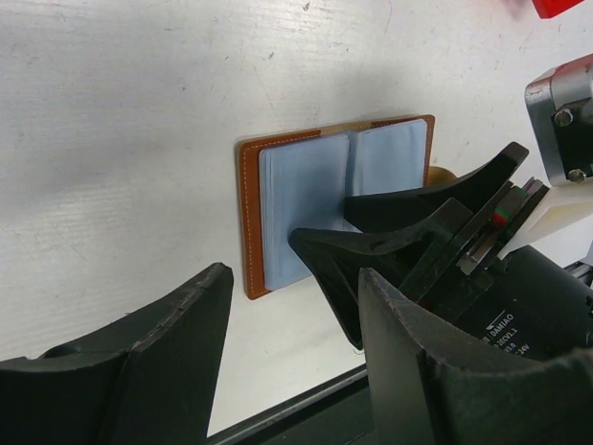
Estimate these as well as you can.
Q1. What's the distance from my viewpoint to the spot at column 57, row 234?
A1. 7.7 inches

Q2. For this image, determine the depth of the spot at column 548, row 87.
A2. 5.8 inches

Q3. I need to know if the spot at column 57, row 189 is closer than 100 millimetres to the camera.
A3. no

